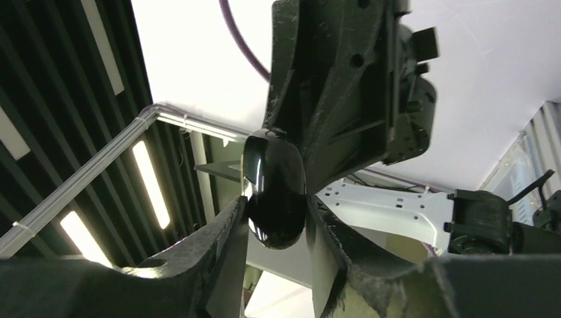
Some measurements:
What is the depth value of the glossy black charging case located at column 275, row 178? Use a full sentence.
The z-distance from the camera to the glossy black charging case located at column 275, row 178 is 13.2 cm.

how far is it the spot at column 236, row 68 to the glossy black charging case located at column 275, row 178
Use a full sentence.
From the spot at column 236, row 68 to the glossy black charging case located at column 275, row 178 it is 69.7 cm.

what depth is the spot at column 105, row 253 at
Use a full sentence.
The photo places the spot at column 105, row 253 at a depth of 286.0 cm.

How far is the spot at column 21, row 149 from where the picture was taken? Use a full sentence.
In this image, the depth of the spot at column 21, row 149 is roughly 188.9 cm.

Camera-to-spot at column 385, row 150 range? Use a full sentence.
Along the camera's viewing axis, the spot at column 385, row 150 is 20.7 cm out.

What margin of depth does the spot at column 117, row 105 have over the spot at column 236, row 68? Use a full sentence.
In this image, the spot at column 117, row 105 is behind the spot at column 236, row 68 by roughly 153.7 cm.

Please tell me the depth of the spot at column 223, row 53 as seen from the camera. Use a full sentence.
In camera coordinates, the spot at column 223, row 53 has a depth of 76.6 cm.

